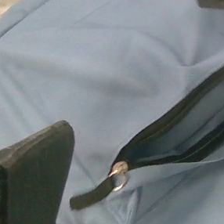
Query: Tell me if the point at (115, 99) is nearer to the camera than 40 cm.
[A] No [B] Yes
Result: [B]
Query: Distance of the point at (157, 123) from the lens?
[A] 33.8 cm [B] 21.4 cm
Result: [B]
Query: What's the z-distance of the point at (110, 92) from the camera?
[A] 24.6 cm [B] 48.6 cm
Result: [A]
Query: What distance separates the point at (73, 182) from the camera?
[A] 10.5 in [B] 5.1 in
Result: [A]
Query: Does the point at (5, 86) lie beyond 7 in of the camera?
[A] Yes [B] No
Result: [A]
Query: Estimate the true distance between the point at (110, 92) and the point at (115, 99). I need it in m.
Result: 0.006 m
